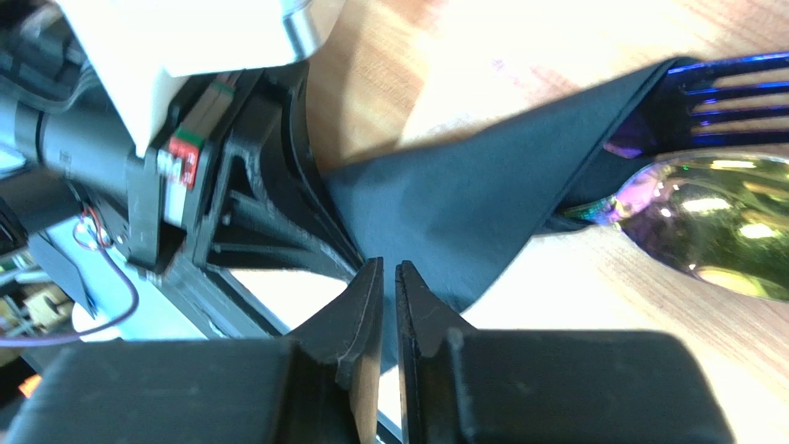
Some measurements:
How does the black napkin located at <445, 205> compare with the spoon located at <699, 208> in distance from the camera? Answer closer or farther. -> farther
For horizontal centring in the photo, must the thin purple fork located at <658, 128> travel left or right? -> left
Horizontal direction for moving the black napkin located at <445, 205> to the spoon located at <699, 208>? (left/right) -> right
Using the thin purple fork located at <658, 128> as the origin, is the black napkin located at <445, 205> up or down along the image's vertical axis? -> down
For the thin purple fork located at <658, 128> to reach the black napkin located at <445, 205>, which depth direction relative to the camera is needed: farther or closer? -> farther
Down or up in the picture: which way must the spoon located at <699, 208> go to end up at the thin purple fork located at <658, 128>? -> up
